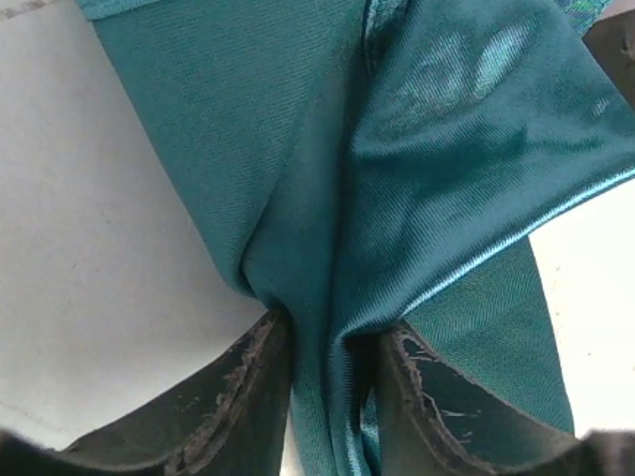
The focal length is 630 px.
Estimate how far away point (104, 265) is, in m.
0.13
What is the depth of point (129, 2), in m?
0.12
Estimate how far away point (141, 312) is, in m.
0.13
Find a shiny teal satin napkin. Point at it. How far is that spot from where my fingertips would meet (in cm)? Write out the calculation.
Where the fingertips would meet: at (319, 322), depth ≈ 14.9 cm
Shiny teal satin napkin: at (385, 113), depth ≈ 13.7 cm
Ahead = object depth − fingertip depth = 13.7 − 14.9 = -1.2 cm
Right of the fingertips ≈ 1.4 cm
Down from the fingertips ≈ -4.7 cm
Distance = √(ahead² + right² + down²) = √((-1.2)² + 1.4² + (-4.7)²) = 5.0 cm
